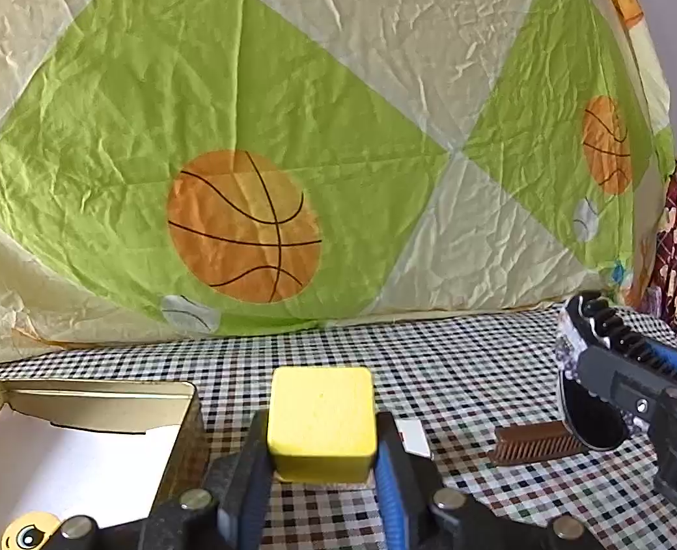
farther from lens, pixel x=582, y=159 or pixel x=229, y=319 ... Pixel x=582, y=159
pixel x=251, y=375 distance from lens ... 353 mm
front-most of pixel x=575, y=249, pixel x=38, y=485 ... Pixel x=38, y=485
